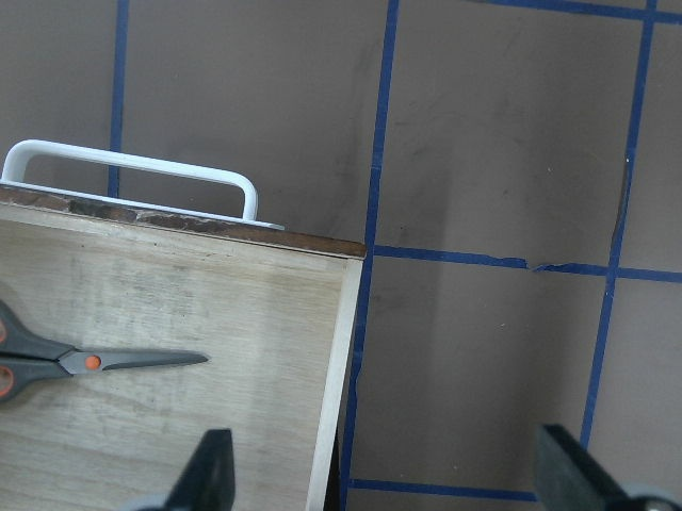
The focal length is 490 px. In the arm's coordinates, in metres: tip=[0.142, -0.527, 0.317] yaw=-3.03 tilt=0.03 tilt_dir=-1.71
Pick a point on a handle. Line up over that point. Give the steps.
Handle: at (19, 154)
Where the gripper would land: (354, 295)
Offset right in the image ~ -0.224 m
Offset up in the image ~ 0.119 m
Image right, in the arm's axes = (cos(yaw), sin(yaw)) = (cos(-3.03), sin(-3.03)) = (-0.994, -0.111)
Image up, in the arm's axes = (-sin(yaw), cos(yaw)) = (0.111, -0.994)
Move = offset right * image right + offset up * image up = -0.224 * (-0.994, -0.111) + 0.119 * (0.111, -0.994) = (0.236, -0.093) m
New position = tip + move = (0.142, -0.527) + (0.236, -0.093) = (0.378, -0.620) m
Length of the move = sqrt(0.236**2 + (-0.093)**2) = 0.254 m
Lined up before moving (within 0.02 m)? 0.254 >= 0.02, so no
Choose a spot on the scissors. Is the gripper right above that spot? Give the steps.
Scissors: at (32, 359)
Where the gripper would land: (354, 295)
Offset right in the image ~ -0.224 m
Offset up in the image ~ -0.019 m
Image right, in the arm's axes = (cos(yaw), sin(yaw)) = (cos(-3.03), sin(-3.03)) = (-0.994, -0.111)
Image up, in the arm's axes = (-sin(yaw), cos(yaw)) = (0.111, -0.994)
Move = offset right * image right + offset up * image up = -0.224 * (-0.994, -0.111) + (-0.019) * (0.111, -0.994) = (0.221, 0.044) m
New position = tip + move = (0.142, -0.527) + (0.221, 0.044) = (0.363, -0.483) m
Length of the move = sqrt(0.221**2 + 0.044**2) = 0.225 m
Lined up (within 0.02 m)? 0.225 >= 0.02, so no
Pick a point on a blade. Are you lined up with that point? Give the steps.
Blade: at (79, 362)
Where the gripper would land: (354, 295)
Offset right in the image ~ -0.193 m
Offset up in the image ~ -0.023 m
Image right, in the arm's axes = (cos(yaw), sin(yaw)) = (cos(-3.03), sin(-3.03)) = (-0.994, -0.111)
Image up, in the arm's axes = (-sin(yaw), cos(yaw)) = (0.111, -0.994)
Move = offset right * image right + offset up * image up = -0.193 * (-0.994, -0.111) + (-0.023) * (0.111, -0.994) = (0.189, 0.044) m
New position = tip + move = (0.142, -0.527) + (0.189, 0.044) = (0.331, -0.483) m
Length of the move = sqrt(0.189**2 + 0.044**2) = 0.194 m
Lined up (within 0.02 m)? 0.194 >= 0.02, so no
